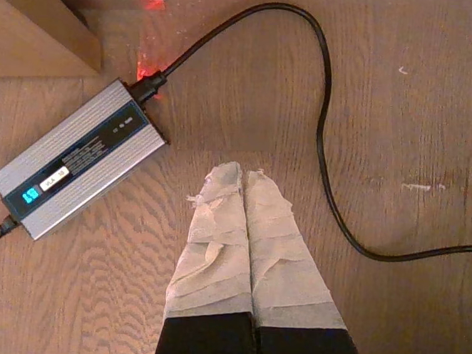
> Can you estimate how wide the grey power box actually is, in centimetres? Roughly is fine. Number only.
10
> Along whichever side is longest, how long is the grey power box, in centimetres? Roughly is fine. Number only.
21
